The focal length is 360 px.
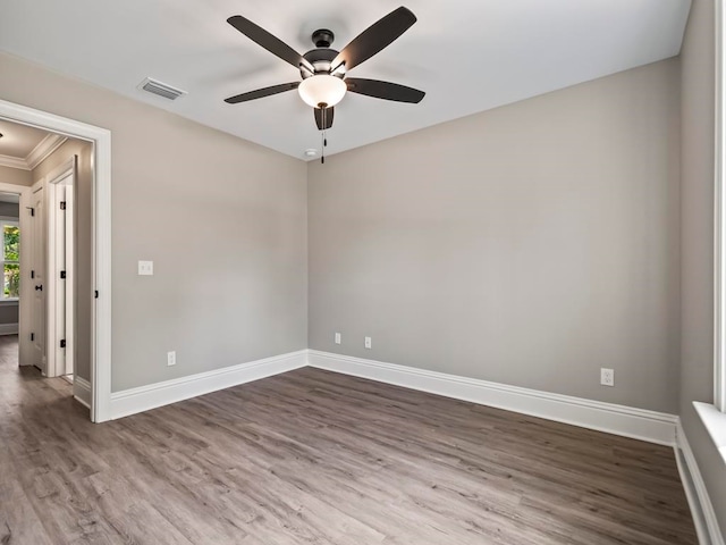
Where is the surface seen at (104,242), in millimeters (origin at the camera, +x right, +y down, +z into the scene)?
(-1969, -229, 2758)

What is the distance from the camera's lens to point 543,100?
9.27ft

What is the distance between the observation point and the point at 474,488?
190 centimetres

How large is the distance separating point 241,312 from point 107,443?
5.26ft

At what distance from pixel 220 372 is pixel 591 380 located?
3.20 m

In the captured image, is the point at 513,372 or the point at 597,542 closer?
the point at 597,542

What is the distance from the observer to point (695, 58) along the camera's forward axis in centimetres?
186

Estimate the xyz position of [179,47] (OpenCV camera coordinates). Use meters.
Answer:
(-1.14, -1.41, 2.26)

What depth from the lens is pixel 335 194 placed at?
4.22m

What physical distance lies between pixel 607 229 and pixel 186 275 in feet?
11.3

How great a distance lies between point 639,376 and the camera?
2443mm

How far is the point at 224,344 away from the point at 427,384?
203 cm

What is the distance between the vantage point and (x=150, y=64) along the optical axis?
2.44 meters

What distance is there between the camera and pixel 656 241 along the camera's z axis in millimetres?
2395

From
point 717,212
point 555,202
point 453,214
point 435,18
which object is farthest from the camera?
point 453,214

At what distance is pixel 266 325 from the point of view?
401 cm

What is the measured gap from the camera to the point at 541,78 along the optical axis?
2611 millimetres

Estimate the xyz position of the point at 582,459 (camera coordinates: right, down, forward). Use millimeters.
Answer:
(1326, 1127, 2184)

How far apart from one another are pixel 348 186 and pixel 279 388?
2277 mm

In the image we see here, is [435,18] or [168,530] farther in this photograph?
[435,18]

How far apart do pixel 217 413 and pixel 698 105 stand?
365 cm

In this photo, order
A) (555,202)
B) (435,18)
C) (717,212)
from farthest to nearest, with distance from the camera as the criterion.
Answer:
1. (555,202)
2. (435,18)
3. (717,212)

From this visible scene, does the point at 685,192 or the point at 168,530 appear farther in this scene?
the point at 685,192
